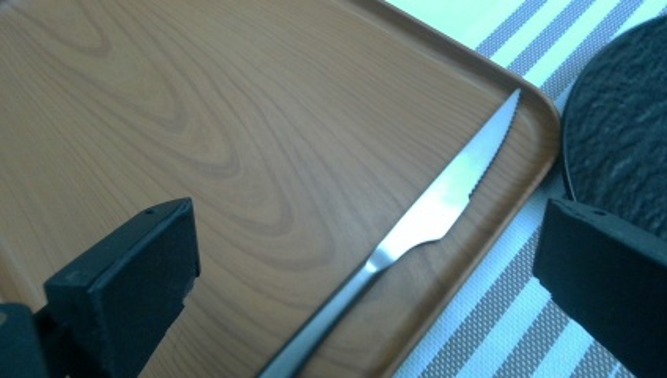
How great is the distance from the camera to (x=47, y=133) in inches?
8.34

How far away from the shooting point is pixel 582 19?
0.216 metres

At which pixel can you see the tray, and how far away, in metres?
(236,142), 0.199 metres

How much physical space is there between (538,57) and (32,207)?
1.023 feet

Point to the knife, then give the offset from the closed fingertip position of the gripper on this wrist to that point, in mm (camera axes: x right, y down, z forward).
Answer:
[408,229], offset (29, 14, 58)

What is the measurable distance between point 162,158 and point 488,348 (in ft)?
0.648

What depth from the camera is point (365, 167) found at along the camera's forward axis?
0.188m

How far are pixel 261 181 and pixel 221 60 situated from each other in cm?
9.3

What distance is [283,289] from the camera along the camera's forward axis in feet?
0.550

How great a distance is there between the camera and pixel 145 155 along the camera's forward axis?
0.201m

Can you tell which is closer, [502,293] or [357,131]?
[502,293]

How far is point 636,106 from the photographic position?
176mm

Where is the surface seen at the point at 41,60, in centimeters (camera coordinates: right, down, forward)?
(-20.2, -8.8, 23.5)

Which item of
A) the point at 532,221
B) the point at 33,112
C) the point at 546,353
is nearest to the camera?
the point at 546,353

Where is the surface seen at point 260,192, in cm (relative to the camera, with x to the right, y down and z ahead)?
(-4.0, 0.2, 18.7)

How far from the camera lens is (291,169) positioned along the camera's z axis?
190mm

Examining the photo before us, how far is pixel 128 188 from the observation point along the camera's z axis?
0.636 ft

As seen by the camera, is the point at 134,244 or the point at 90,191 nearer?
the point at 134,244

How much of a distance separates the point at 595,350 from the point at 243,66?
0.787ft
